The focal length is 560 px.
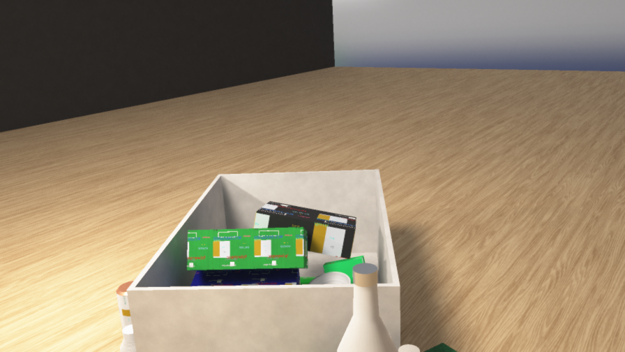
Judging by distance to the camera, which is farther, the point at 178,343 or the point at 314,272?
the point at 314,272

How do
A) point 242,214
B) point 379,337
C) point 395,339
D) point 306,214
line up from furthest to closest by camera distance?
point 242,214 → point 306,214 → point 395,339 → point 379,337

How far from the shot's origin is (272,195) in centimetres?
139.1

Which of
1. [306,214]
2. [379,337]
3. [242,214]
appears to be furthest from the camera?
[242,214]

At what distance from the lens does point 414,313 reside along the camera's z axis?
113.4cm

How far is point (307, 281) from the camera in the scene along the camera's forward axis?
3.595 ft

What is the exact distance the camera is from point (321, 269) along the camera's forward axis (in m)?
1.341

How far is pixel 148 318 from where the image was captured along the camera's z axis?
832mm

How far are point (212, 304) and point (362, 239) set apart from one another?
0.652 m

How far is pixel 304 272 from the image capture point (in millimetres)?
1332

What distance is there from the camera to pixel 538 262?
1324 mm

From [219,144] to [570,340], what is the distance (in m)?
1.972

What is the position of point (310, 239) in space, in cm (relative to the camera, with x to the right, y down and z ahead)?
(-0.3, 11.9, 105.1)

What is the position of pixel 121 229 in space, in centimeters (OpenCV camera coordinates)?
(-57.6, 16.1, 167.5)

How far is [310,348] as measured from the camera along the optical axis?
829mm

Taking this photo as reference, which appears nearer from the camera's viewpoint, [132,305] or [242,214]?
[132,305]

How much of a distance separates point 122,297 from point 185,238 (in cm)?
15.9

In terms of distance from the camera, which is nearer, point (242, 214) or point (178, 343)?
point (178, 343)

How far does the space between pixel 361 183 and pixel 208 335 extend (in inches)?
25.20

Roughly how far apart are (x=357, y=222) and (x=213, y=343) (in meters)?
0.633

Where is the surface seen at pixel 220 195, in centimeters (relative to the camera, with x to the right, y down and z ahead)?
(-22.7, 4.9, 136.8)

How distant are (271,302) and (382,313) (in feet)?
0.530

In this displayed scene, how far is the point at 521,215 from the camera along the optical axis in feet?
5.305
